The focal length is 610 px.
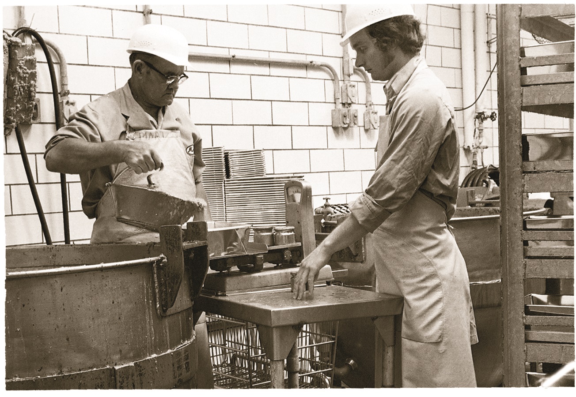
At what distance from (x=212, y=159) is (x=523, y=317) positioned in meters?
2.01

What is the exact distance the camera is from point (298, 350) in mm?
3070

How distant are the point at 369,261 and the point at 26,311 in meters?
1.97

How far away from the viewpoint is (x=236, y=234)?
2.22 metres

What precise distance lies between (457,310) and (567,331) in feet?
1.34

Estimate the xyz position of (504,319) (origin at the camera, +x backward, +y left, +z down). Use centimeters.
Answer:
(-205, -73, 41)

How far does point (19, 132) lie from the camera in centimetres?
319

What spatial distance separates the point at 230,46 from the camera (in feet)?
13.8

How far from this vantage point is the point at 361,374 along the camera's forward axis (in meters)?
3.25

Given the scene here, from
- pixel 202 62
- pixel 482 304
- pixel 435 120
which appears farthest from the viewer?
pixel 202 62

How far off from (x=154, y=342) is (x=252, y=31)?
2983 mm

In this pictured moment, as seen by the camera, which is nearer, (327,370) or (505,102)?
(505,102)

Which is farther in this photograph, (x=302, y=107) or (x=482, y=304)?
(x=302, y=107)

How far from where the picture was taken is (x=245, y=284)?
2.15 metres

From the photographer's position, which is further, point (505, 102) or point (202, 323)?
point (202, 323)

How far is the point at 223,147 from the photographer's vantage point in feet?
11.9

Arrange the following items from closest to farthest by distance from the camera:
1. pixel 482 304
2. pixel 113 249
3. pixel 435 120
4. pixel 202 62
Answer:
pixel 435 120
pixel 113 249
pixel 482 304
pixel 202 62

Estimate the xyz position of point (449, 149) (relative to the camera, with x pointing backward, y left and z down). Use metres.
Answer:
(-1.94, -0.51, -0.16)

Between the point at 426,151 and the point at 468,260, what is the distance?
4.78 feet

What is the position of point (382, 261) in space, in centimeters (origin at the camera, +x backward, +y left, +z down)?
(-205, -32, 21)

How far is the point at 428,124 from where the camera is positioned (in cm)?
188

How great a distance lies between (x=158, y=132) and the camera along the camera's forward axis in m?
2.46

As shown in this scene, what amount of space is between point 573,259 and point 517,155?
1.22ft
